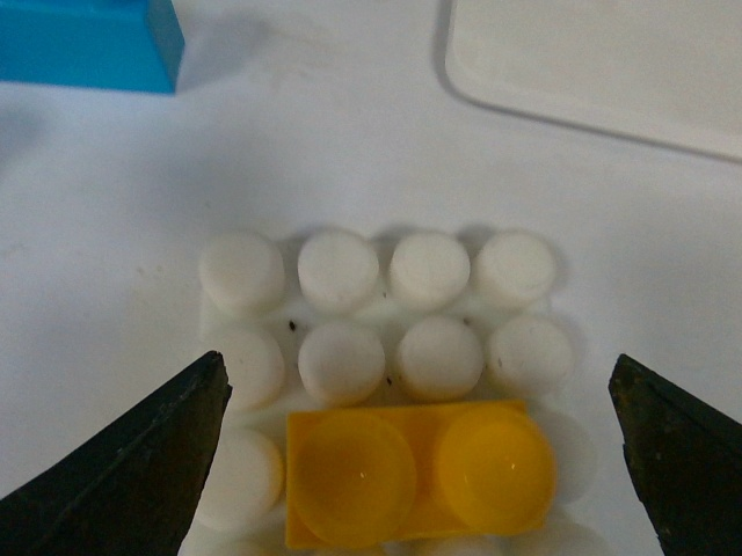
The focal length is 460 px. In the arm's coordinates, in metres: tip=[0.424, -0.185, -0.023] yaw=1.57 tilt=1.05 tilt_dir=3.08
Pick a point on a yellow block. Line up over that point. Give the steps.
Yellow block: at (412, 469)
Going straight down, the gripper lands at: (382, 420)
Gap right in the image ≈ 0.000 m
Gap up in the image ≈ -0.020 m
Image right, in the arm's axes = (cos(yaw), sin(yaw)) = (cos(1.57), sin(1.57)) = (0.001, 1.000)
Image up, in the arm's axes = (-sin(yaw), cos(yaw)) = (-1.000, 0.001)
Move = gap right · image right + gap up · image up = 0.000 · (0.001, 1.000) + (-0.020) · (-1.000, 0.001) = (0.020, 0.000) m
New position = tip + move = (0.424, -0.185) + (0.020, 0.000) = (0.444, -0.185) m
Distance to move = √(0.020² + 0.000²) = 0.02000 m
Lined up already (within 0.02 m)? 0.02000 ≥ 0.02, so no
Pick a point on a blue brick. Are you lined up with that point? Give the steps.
Blue brick: at (87, 44)
Going straight down, the gripper lands at: (382, 420)
Gap right in the image ≈ -0.116 m
Gap up in the image ≈ 0.128 m
Image right, in the arm's axes = (cos(yaw), sin(yaw)) = (cos(1.57), sin(1.57)) = (0.001, 1.000)
Image up, in the arm's axes = (-sin(yaw), cos(yaw)) = (-1.000, 0.001)
Move = gap right · image right + gap up · image up = -0.116 · (0.001, 1.000) + 0.128 · (-1.000, 0.001) = (-0.128, -0.116) m
New position = tip + move = (0.424, -0.185) + (-0.128, -0.116) = (0.296, -0.301) m
Distance to move = √((-0.128)² + (-0.116)²) = 0.173 m
Lined up (within 0.02 m)? 0.173 ≥ 0.02, so no
